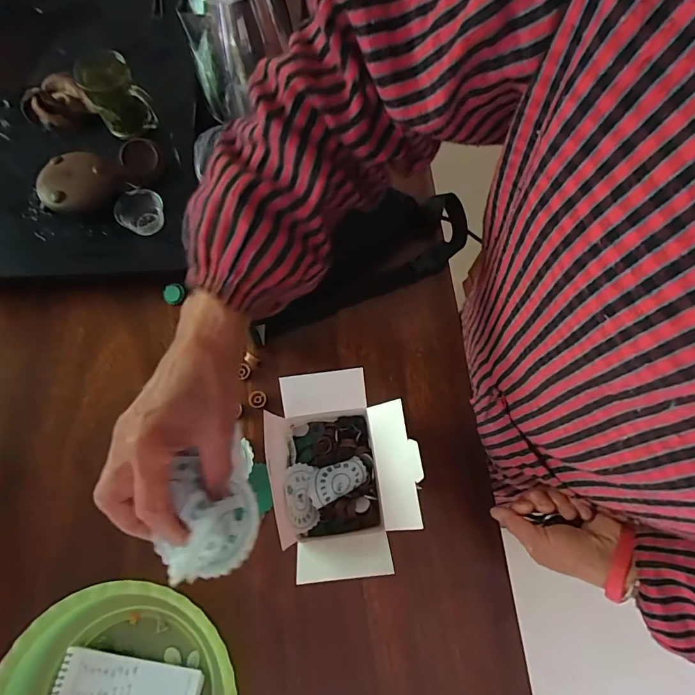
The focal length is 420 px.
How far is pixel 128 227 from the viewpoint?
545mm

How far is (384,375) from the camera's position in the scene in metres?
0.56

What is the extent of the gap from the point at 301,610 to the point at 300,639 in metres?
0.03

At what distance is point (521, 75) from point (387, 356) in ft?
1.28

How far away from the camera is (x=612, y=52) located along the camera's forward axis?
156mm

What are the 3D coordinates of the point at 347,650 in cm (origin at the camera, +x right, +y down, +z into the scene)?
(0.0, 32.9, 46.0)

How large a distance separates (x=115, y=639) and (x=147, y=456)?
0.35m

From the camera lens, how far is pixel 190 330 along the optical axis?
275 millimetres

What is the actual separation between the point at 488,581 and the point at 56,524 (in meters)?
0.49

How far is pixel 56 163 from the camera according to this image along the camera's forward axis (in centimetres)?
53.7

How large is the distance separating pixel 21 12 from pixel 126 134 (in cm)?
27.5

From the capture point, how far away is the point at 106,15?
0.65 meters

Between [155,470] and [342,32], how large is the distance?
0.28m

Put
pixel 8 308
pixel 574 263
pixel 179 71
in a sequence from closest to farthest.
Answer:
1. pixel 574 263
2. pixel 8 308
3. pixel 179 71

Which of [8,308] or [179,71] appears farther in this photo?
[179,71]

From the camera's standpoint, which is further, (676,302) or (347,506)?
(347,506)

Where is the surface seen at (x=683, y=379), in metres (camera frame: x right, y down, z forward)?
(0.134, 0.013, 0.169)

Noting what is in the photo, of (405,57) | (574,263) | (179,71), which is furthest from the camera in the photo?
(179,71)

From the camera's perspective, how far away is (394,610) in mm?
469

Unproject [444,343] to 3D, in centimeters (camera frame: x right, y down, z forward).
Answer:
(13.3, -0.5, 58.4)

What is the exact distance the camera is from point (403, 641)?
463 millimetres

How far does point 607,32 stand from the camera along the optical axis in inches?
6.08

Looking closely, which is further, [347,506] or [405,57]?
[347,506]
